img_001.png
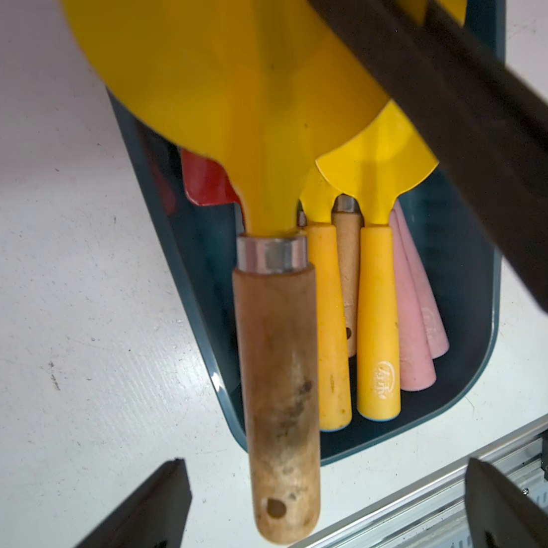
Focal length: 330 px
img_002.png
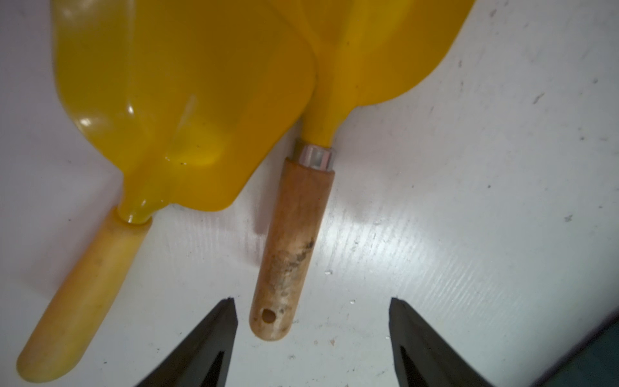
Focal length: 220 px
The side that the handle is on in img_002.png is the left.
